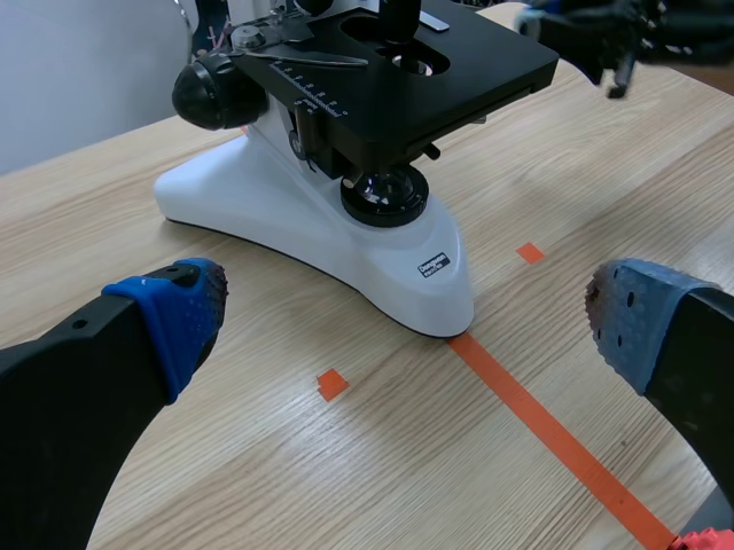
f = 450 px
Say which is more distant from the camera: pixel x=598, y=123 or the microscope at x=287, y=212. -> pixel x=598, y=123
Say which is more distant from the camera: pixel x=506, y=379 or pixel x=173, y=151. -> pixel x=173, y=151
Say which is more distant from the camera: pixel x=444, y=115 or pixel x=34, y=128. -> pixel x=34, y=128
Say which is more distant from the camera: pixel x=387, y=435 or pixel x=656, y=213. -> pixel x=656, y=213
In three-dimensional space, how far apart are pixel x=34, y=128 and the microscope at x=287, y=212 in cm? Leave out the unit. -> 108.9
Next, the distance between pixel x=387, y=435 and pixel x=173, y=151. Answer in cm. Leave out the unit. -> 37.9
